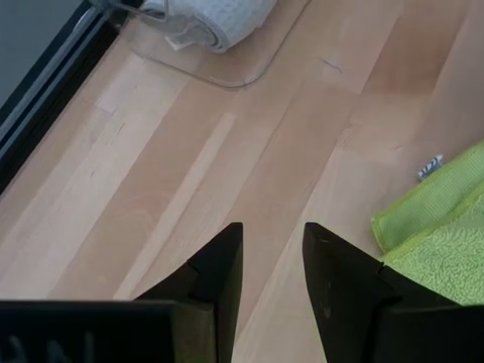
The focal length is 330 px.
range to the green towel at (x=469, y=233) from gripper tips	16.6 cm
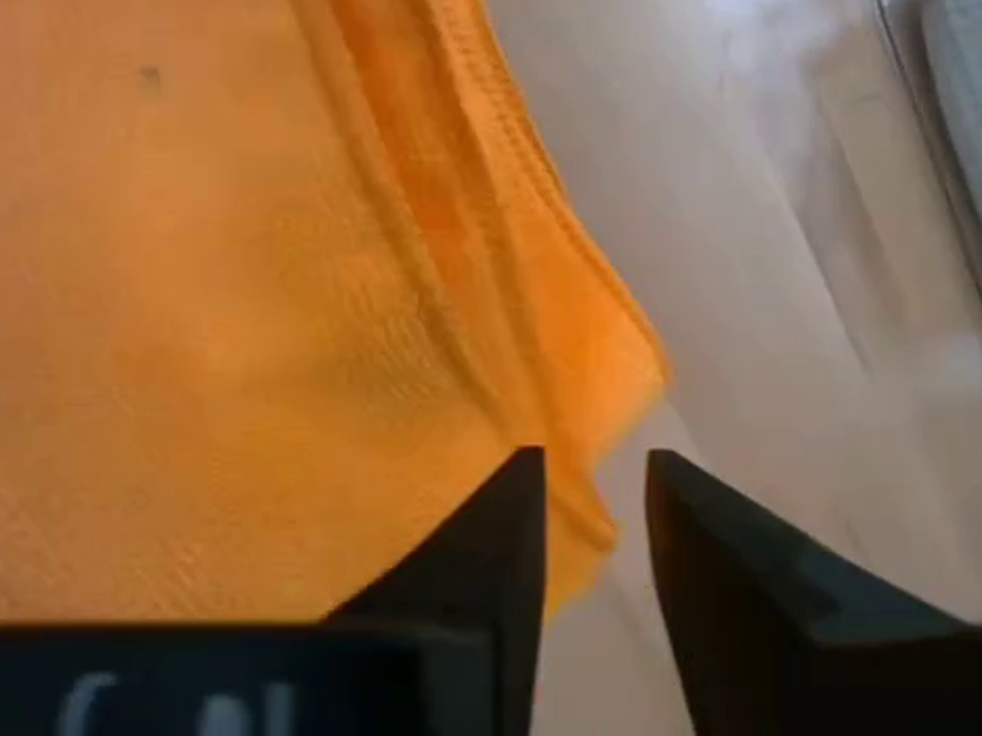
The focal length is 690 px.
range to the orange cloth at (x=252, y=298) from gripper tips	7.6 cm
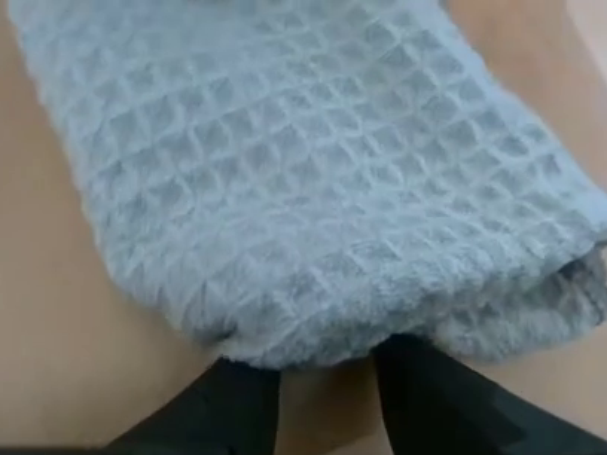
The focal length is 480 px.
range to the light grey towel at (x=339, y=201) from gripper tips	3.4 cm
